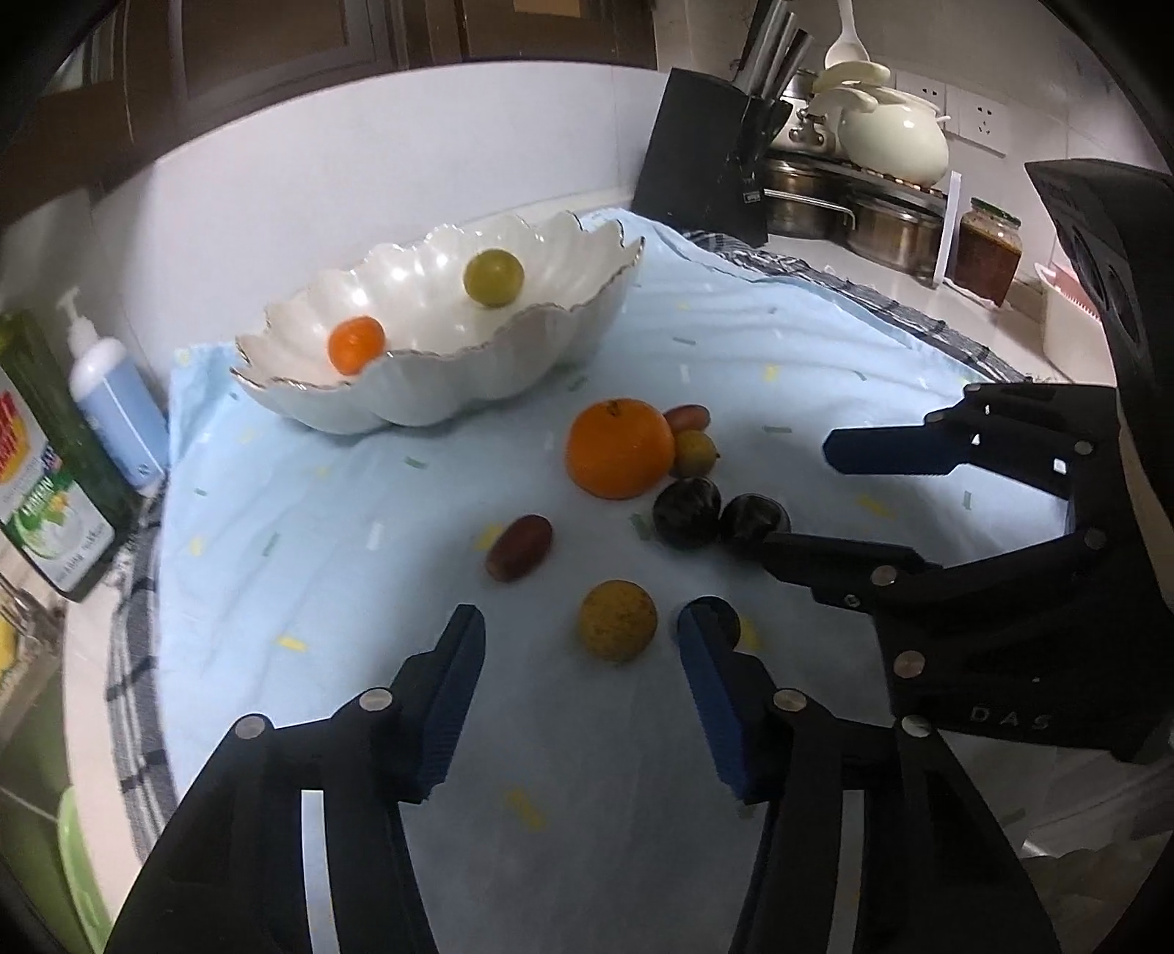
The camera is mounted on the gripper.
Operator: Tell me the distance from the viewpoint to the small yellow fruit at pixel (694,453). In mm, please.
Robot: 193 mm
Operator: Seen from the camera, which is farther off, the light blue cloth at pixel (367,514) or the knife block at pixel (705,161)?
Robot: The knife block
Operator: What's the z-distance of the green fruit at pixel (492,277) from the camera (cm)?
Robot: 31.4 cm
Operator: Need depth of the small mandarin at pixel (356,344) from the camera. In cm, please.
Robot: 27.4 cm
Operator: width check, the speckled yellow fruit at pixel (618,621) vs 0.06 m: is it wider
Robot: No
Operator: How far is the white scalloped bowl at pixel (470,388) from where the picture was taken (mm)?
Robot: 204 mm
